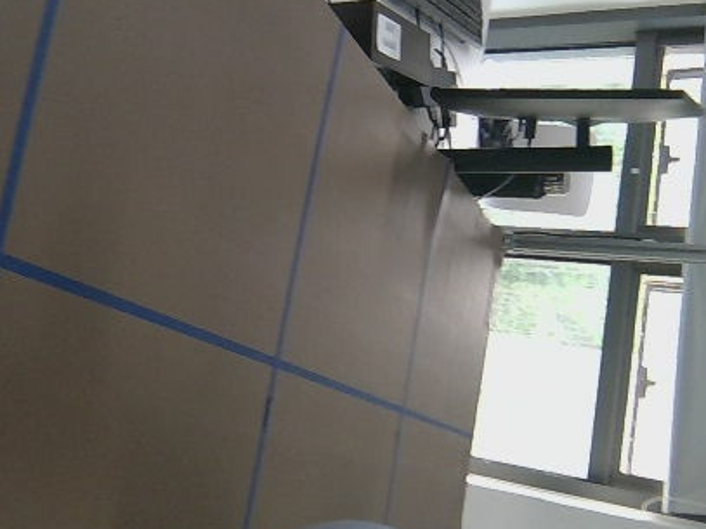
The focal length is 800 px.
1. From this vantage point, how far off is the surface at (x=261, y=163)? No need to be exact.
0.82 m
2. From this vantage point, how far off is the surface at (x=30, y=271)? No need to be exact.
0.55 m
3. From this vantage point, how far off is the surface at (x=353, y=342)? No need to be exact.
1.06 m
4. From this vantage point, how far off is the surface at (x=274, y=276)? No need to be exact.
0.86 m
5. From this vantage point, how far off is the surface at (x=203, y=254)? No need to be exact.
0.74 m
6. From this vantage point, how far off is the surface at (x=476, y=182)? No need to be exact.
1.41 m
